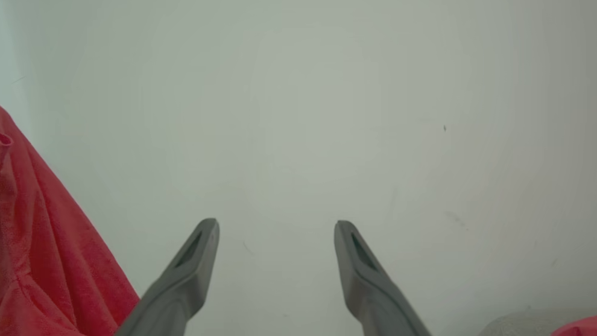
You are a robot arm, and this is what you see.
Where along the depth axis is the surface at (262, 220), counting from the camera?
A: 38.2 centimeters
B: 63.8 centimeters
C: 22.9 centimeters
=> B
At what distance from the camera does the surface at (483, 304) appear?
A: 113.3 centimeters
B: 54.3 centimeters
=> B
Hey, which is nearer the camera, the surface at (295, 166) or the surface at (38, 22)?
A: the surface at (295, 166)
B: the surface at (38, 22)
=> A
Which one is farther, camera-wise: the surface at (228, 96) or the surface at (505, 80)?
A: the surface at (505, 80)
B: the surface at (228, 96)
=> B
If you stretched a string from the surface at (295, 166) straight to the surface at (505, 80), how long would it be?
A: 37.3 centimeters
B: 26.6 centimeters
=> A
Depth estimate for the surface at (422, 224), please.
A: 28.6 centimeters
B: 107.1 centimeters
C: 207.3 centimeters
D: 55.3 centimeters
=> D
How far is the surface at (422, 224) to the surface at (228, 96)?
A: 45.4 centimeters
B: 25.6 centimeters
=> A
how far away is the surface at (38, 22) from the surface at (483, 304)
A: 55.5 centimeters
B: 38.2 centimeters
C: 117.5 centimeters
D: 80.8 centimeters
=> C
